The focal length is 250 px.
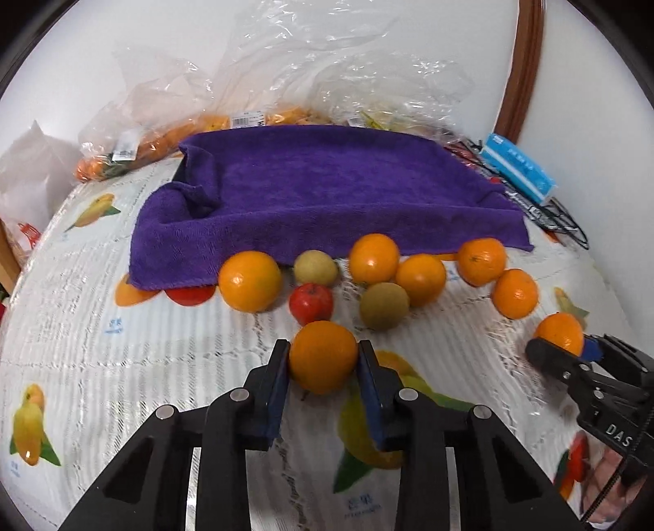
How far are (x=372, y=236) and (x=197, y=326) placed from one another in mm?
118

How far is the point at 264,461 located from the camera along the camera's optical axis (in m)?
0.088

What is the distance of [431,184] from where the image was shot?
0.274 meters

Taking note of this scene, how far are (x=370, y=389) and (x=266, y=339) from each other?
68mm

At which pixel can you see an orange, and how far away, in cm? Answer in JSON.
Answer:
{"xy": [322, 356], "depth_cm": 10.0}

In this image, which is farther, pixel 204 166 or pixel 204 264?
pixel 204 166

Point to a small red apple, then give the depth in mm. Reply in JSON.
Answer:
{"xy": [310, 302], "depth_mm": 129}

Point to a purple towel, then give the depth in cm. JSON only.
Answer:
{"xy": [327, 187], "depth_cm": 23.2}

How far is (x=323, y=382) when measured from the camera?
3.93 inches

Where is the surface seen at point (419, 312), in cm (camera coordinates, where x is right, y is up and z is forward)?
(6.3, -1.9, 15.3)

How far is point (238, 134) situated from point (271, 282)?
9.21 inches

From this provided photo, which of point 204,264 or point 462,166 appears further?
point 462,166

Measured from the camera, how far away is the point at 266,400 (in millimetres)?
75

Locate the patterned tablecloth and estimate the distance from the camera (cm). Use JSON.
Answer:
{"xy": [123, 367], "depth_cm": 10.4}

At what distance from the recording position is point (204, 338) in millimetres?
126

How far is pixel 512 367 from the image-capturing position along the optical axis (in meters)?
0.128

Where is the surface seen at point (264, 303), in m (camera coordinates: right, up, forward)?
(-0.031, -0.010, 0.130)

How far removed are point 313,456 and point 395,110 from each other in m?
0.407

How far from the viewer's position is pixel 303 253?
14.9 cm

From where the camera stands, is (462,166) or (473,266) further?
(462,166)

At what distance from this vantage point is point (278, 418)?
79 millimetres
